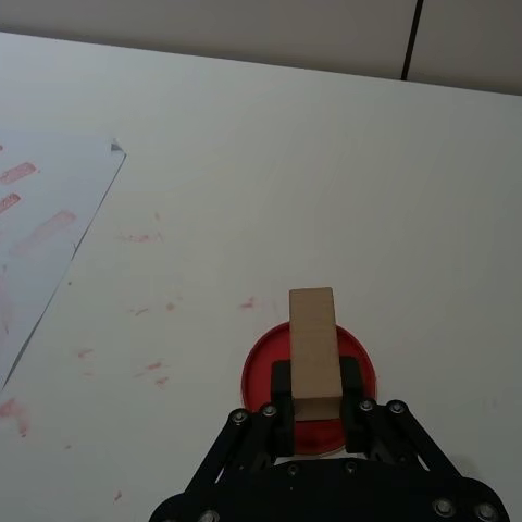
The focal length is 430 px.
[request] From this vantage point, how far off is the stamp, in millimetres? Tell me briefly.
[reply] 162 millimetres or so.
[request] how long the stamp in real life
Answer in millimetres. Tell me briefly.
[reply] 50 millimetres end to end.
[request] how wide the stamp is, in millimetres? Tell me briefly.
[reply] Just about 18 millimetres.
